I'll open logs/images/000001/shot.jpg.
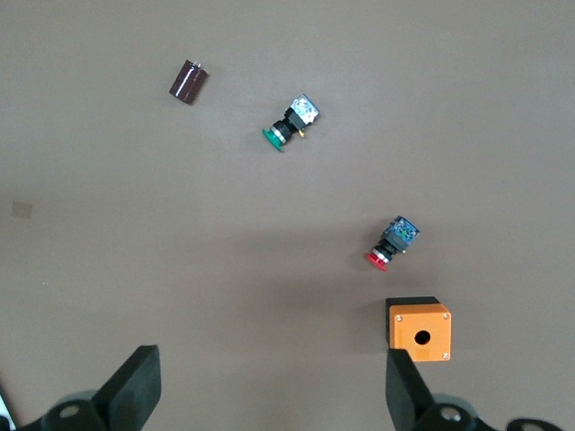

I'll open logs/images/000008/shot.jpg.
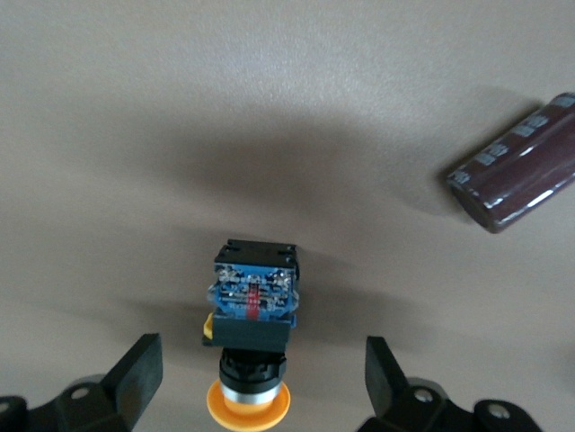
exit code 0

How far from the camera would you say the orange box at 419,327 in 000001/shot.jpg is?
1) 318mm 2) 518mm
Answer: 2)
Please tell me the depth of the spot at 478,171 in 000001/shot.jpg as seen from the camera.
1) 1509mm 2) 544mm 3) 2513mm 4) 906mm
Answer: 2)
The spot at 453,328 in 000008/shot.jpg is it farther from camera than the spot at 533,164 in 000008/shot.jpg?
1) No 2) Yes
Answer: 2)
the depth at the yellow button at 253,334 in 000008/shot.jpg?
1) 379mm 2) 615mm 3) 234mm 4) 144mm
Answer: 4)
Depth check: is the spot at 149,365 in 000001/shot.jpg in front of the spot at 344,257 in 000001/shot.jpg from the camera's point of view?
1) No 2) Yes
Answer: 2)
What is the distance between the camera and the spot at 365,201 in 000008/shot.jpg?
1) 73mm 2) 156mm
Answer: 2)
